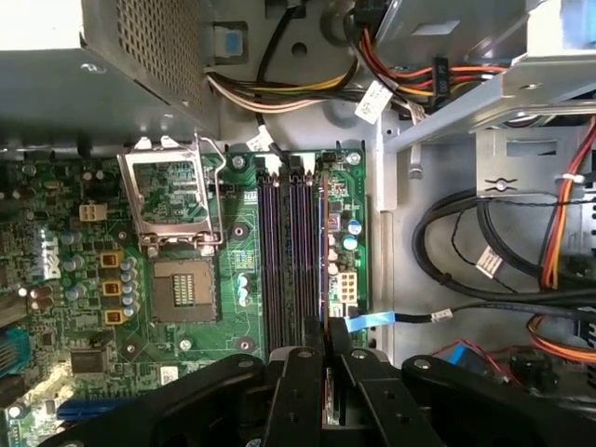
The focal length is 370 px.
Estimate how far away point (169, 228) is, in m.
0.23
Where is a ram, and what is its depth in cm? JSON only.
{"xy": [321, 270], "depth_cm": 22.7}
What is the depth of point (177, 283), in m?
0.24
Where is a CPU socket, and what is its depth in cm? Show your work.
Location: (182, 290)
Edge pixels: (183, 260), (185, 322)
Apparent span = √((185 - 183)² + (322 - 260)²) = 62 px
True span ≈ 4.0 cm
Distance from the camera = focal length × true span / apparent span = 370 × 4.0 / 62 = 23.9 cm
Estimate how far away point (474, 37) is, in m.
0.18
